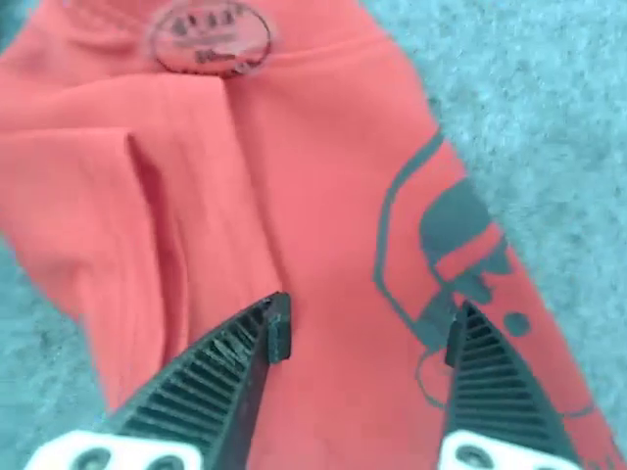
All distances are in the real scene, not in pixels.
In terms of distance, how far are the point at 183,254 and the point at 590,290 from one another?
0.528 ft

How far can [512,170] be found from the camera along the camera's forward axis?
0.554 feet

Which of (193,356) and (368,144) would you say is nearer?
(193,356)

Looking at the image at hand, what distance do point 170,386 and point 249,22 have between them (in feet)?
0.376

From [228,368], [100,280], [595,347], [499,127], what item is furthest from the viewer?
[595,347]

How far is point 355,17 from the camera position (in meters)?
0.147

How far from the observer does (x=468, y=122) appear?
163 millimetres

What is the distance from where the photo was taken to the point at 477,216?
156 millimetres

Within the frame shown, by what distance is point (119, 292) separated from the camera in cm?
14.3

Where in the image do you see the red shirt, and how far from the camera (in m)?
[323,176], 0.150 m

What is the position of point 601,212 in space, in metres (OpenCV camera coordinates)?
(0.110, -0.009, 0.176)

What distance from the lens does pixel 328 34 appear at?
14.3 cm

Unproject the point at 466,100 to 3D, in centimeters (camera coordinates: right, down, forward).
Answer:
(5.2, -4.9, 16.2)

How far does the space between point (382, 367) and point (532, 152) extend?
9.9cm

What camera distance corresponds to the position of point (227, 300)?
0.148 m

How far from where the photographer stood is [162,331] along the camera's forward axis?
14.4 centimetres

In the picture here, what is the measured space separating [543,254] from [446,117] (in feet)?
0.223

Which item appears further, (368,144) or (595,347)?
(595,347)
